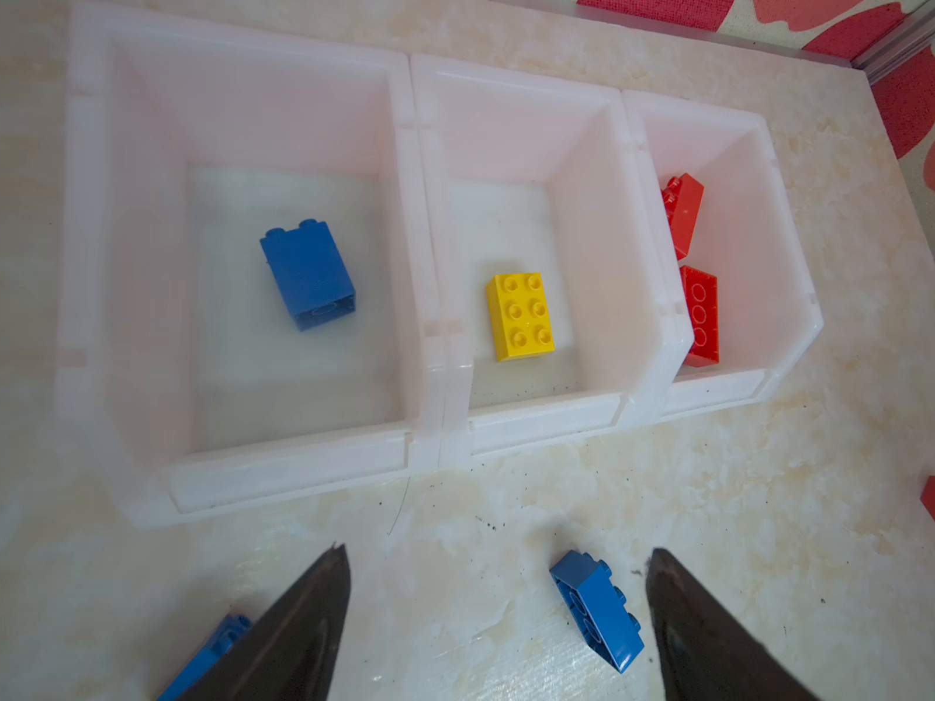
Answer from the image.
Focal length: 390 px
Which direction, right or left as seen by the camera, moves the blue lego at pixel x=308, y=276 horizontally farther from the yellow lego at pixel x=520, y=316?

left

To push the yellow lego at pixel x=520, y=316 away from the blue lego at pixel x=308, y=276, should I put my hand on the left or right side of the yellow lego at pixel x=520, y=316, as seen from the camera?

left

